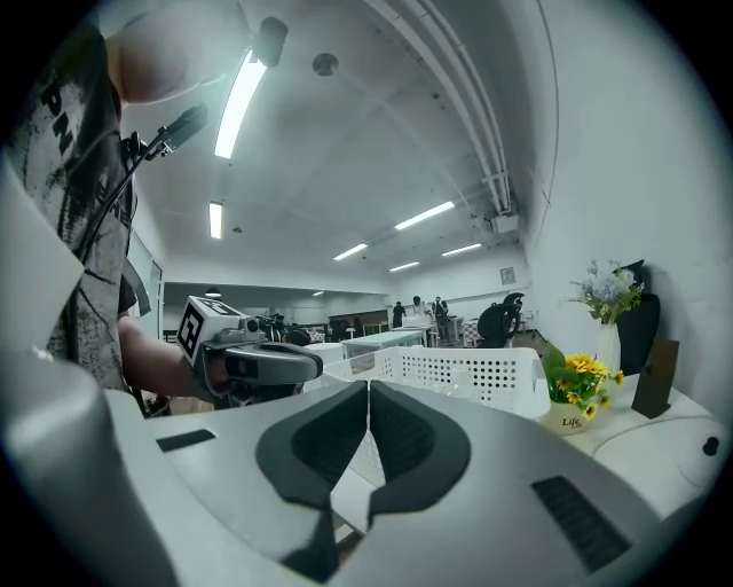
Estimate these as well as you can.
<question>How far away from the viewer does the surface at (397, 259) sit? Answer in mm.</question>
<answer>The depth is 6383 mm.</answer>
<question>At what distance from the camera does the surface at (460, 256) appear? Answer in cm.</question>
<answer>The surface at (460, 256) sits about 575.5 cm away.</answer>
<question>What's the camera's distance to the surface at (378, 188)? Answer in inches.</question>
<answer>It's about 130.5 in away.</answer>
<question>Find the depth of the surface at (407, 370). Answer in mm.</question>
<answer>Approximately 452 mm.</answer>
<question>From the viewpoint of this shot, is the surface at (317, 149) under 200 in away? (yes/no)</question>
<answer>Yes.</answer>
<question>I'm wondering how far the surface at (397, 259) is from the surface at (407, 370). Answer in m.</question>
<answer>~6.205 m</answer>
